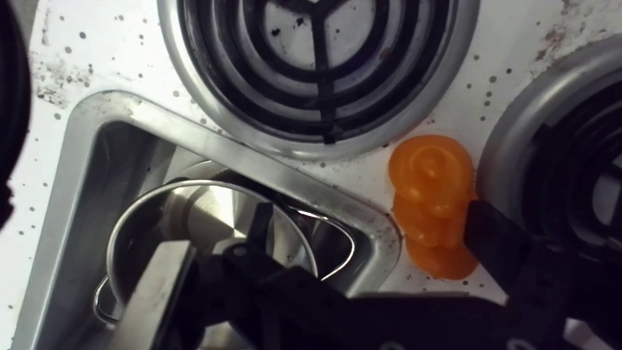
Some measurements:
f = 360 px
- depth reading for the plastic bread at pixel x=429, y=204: 157 millimeters
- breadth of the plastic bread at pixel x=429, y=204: 34 millimeters
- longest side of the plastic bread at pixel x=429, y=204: 70 millimeters
